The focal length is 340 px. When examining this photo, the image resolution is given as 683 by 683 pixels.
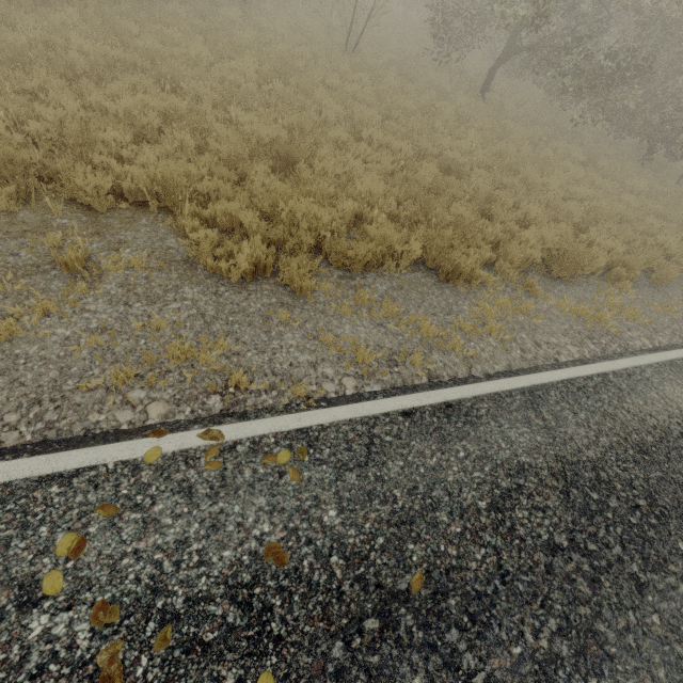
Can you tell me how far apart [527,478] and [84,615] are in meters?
3.83

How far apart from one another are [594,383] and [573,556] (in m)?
2.70

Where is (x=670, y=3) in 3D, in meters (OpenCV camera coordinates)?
(11.30, -11.59, 11.72)

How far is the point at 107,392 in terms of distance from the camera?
10.6ft

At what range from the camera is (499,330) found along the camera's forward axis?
17.7 ft

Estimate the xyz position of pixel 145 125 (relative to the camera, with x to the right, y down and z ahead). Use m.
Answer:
(-3.61, -3.99, 6.30)

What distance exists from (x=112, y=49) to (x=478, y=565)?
11.4 m

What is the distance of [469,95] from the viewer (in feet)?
49.3

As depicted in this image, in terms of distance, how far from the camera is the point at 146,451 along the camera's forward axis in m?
2.83

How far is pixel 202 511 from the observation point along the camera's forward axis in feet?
8.70

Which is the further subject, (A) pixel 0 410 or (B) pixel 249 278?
(B) pixel 249 278

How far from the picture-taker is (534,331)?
5.63m

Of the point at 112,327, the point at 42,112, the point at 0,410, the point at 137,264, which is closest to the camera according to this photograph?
the point at 0,410

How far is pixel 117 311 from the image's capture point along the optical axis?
3.83 metres

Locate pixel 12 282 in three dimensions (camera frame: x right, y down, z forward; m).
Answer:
(-3.58, -0.64, 3.71)

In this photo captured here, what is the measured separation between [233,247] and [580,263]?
644 cm

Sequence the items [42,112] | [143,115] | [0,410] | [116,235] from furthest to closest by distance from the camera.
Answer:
1. [143,115]
2. [42,112]
3. [116,235]
4. [0,410]

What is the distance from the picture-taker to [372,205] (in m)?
6.61

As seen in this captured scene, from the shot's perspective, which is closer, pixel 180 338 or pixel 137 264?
pixel 180 338

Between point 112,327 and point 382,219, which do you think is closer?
point 112,327

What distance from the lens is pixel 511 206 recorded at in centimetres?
815

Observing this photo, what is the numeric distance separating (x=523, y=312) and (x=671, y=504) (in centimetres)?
317

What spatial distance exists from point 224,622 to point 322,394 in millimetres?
2072
